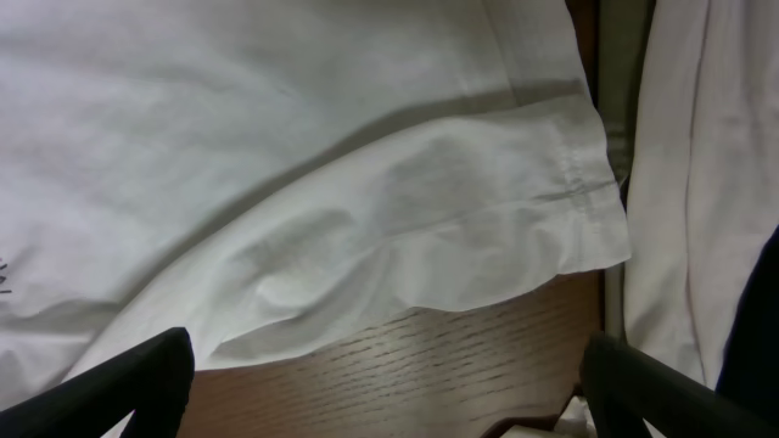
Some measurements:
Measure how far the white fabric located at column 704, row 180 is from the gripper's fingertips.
13.7 centimetres
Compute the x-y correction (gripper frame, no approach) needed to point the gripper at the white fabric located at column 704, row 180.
11.7 centimetres right, 2.3 centimetres up
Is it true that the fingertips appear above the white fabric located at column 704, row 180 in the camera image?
no
